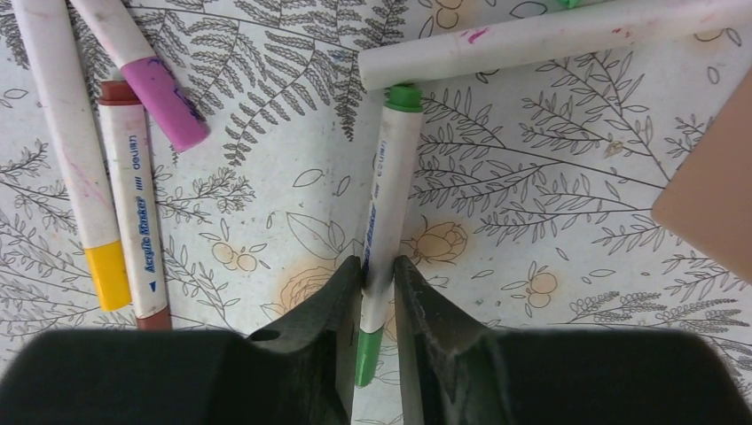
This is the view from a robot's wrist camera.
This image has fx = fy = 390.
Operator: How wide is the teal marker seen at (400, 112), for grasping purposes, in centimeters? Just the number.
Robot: 1.2
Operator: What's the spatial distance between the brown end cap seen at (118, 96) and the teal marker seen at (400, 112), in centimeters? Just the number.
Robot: 9.4
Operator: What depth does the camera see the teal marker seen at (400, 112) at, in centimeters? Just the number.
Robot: 11.7
